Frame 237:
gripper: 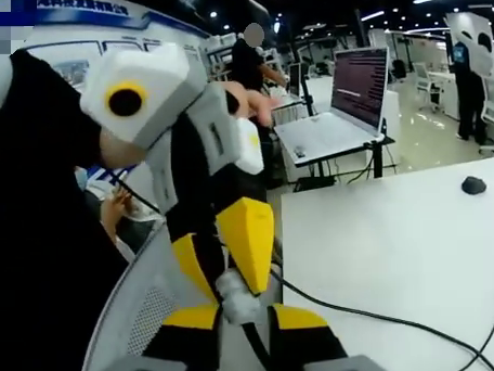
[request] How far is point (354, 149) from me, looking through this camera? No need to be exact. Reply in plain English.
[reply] The depth of point (354, 149) is 52 centimeters.
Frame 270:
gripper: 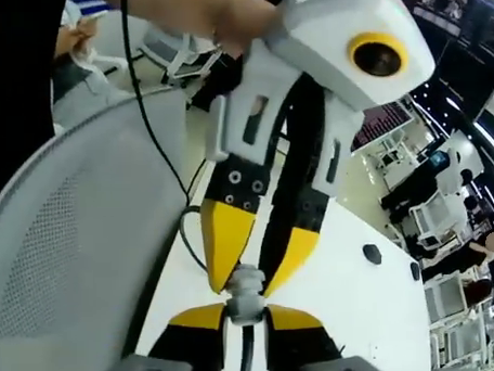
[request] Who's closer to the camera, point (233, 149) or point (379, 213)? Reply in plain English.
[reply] Comparing point (233, 149) with point (379, 213), the nearer to the camera is point (233, 149).
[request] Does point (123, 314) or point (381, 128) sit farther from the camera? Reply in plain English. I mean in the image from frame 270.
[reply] Comparing point (123, 314) with point (381, 128), the object at greater depth is point (381, 128).
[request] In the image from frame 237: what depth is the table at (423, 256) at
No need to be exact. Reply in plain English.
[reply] From the look of it, the table at (423, 256) is 35 centimeters from the camera.
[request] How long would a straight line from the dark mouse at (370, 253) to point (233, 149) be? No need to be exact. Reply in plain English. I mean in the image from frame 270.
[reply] The vector from the dark mouse at (370, 253) to point (233, 149) has a length of 74 centimeters.
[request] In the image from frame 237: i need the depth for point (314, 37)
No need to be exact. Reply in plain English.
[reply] Point (314, 37) appears at a camera distance of 464 centimeters.
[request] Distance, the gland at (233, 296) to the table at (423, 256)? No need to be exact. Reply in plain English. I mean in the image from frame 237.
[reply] In the real scene, the gland at (233, 296) and the table at (423, 256) are separated by 45 centimeters, point to point.
